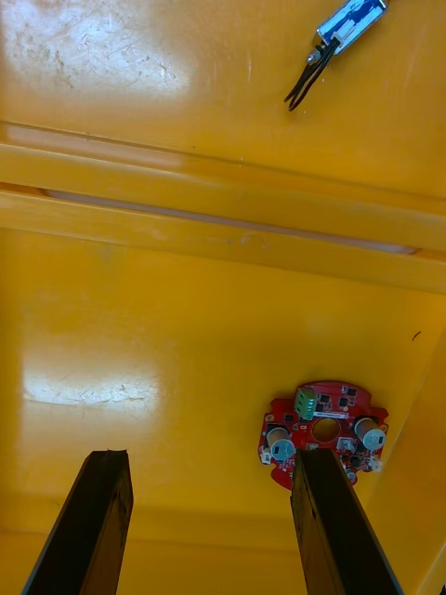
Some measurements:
Distance of the spot at 419,284 from camera < 90mm? nope
What distance is the spot at 284,240 from the camera at? 147mm
Can you tell how far the spot at 141,575 is from the camera? 289mm
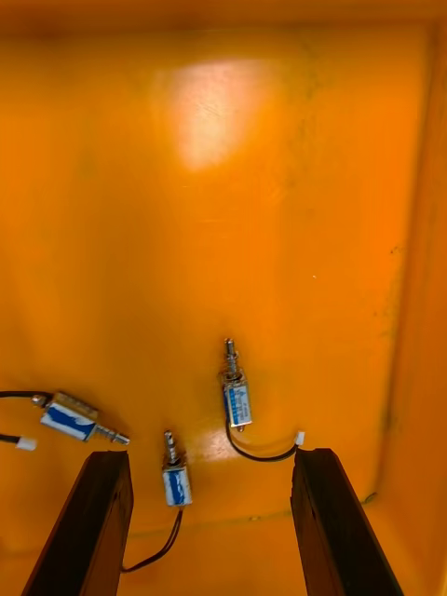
Distance of the spot at 100,247 from camera < 80mm? nope
What distance is the spot at 178,506 from the camera at? 251mm
Can you tell how far the spot at 310,266 is from the camera? 203mm
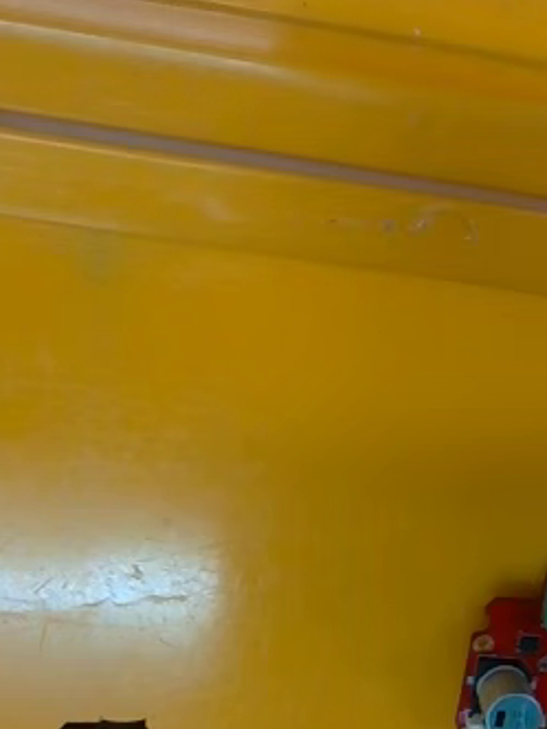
Distance of the spot at 7,25 from camera < 75mm? nope
What distance is the spot at 324,211 from the camera at? 145mm
Can you tell how far the spot at 251,216 is from the camera? 146mm
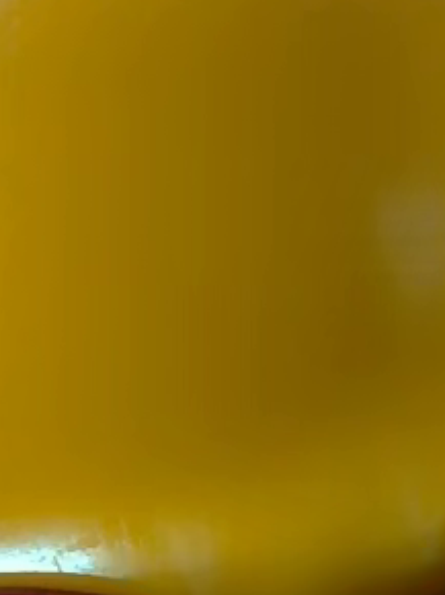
Distance of the spot at 46,524 from camera < 60mm? nope
What distance is the spot at 179,347 from the camera at? 83mm
Can you tell how far the spot at 353,316 is from the camera? 86mm
